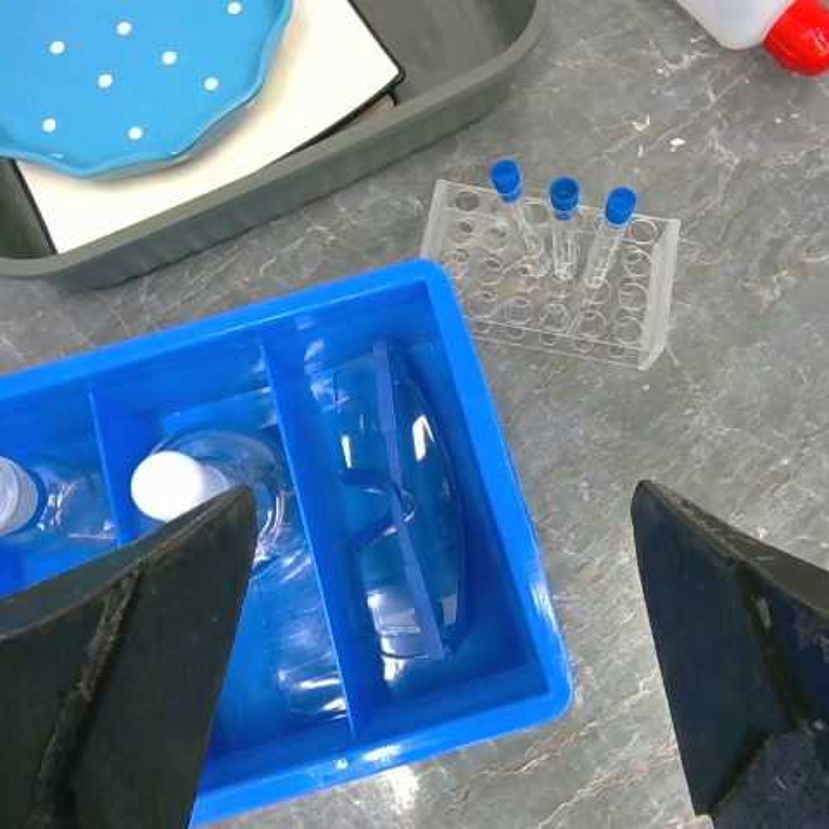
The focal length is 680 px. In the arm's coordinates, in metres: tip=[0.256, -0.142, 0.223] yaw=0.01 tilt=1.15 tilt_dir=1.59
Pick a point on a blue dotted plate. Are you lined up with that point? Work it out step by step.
Blue dotted plate: pixel (83, 87)
Spot straight below the gripper: (460, 560)
Offset right in the image ≈ -0.202 m
Offset up in the image ≈ 0.250 m
Image right, in the arm's axes = (cos(yaw), sin(yaw)) = (cos(0.01), sin(0.01)) = (1.000, 0.010)
Image up, in the arm's axes = (-sin(yaw), cos(yaw)) = (-0.010, 1.000)
Move = offset right × image right + offset up × image up = -0.202 × (1.000, 0.010) + 0.250 × (-0.010, 1.000) = (-0.205, 0.248) m
Goal = tip + move = (0.256, -0.142) + (-0.205, 0.248) = (0.051, 0.106) m
Length of the move = √((-0.205)² + 0.248²) = 0.322 m
Lined up (within 0.02 m)? 0.322 ≥ 0.02, so no
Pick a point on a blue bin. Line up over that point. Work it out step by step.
Blue bin: pixel (247, 367)
Spot straight below the gripper: (460, 560)
Offset right in the image ≈ -0.104 m
Offset up in the image ≈ 0.092 m
Image right, in the arm's axes = (cos(yaw), sin(yaw)) = (cos(0.01), sin(0.01)) = (1.000, 0.010)
Image up, in the arm's axes = (-sin(yaw), cos(yaw)) = (-0.010, 1.000)
Move = offset right × image right + offset up × image up = -0.104 × (1.000, 0.010) + 0.092 × (-0.010, 1.000) = (-0.105, 0.091) m
Goal = tip + move = (0.256, -0.142) + (-0.105, 0.091) = (0.151, -0.051) m
Length of the move = √((-0.105)² + 0.091²) = 0.139 m
Lined up to begin with (within 0.02 m)? 0.139 ≥ 0.02, so no
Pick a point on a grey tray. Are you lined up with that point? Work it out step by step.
Grey tray: pixel (460, 50)
Spot straight below the gripper: (460, 560)
Offset right in the image ≈ 0.003 m
Offset up in the image ≈ 0.308 m
Image right, in the arm's axes = (cos(yaw), sin(yaw)) = (cos(0.01), sin(0.01)) = (1.000, 0.010)
Image up, in the arm's axes = (-sin(yaw), cos(yaw)) = (-0.010, 1.000)
Move = offset right × image right + offset up × image up = 0.003 × (1.000, 0.010) + 0.308 × (-0.010, 1.000) = (0.000, 0.308) m
Goal = tip + move = (0.256, -0.142) + (0.000, 0.308) = (0.256, 0.166) m
Length of the move = √(0.000² + 0.308²) = 0.308 m
Lined up (within 0.02 m)? 0.308 ≥ 0.02, so no
